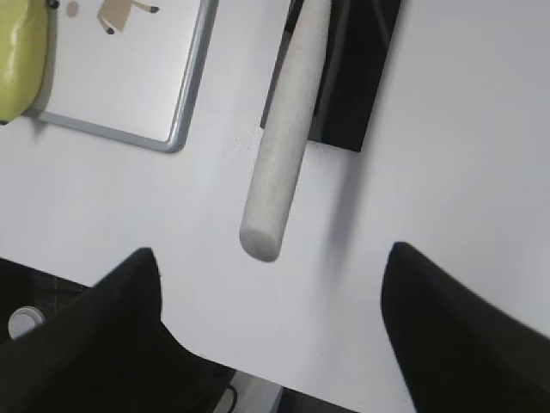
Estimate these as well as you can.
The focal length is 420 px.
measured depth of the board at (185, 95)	32.8 cm
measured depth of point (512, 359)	6.7 cm
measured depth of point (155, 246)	33.9 cm
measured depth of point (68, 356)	7.1 cm
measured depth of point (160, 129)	33.2 cm
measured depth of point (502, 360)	6.7 cm
